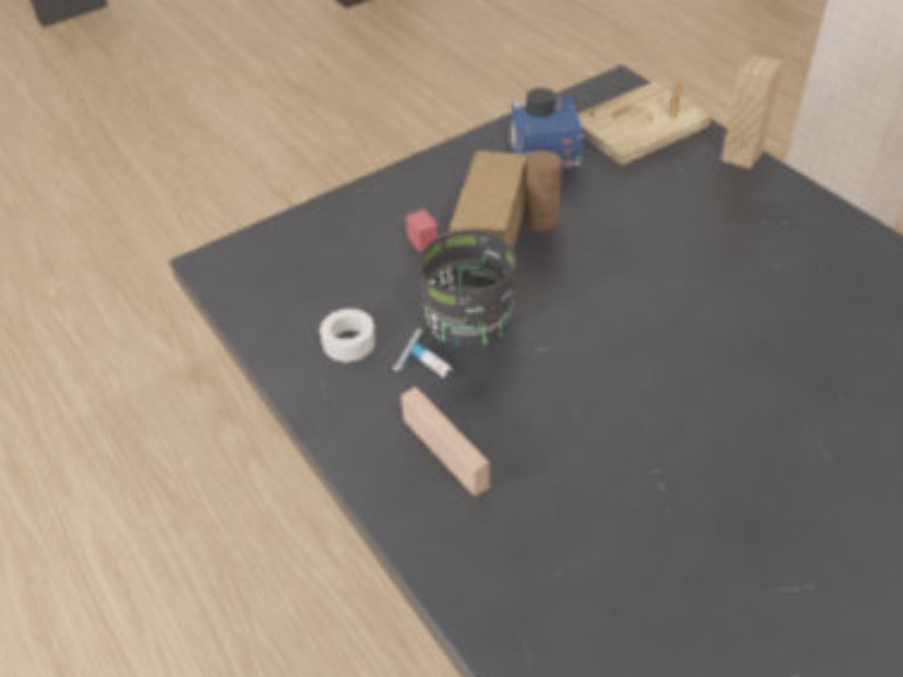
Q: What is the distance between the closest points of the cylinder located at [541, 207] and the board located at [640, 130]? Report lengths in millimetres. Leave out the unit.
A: 116
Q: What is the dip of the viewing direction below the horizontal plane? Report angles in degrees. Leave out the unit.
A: 45
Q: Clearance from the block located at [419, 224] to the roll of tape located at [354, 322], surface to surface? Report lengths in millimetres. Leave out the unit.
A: 118
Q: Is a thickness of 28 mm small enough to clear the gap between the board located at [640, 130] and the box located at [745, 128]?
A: yep
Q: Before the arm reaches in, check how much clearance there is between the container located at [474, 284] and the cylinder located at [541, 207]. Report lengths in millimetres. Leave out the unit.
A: 99
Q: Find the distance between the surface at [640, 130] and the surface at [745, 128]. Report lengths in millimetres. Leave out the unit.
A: 119
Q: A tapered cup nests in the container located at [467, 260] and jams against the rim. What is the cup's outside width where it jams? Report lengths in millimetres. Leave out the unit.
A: 84
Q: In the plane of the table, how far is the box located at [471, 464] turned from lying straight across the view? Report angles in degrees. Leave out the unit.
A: 54
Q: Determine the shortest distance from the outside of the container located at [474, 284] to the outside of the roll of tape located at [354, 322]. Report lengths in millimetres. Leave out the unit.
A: 51
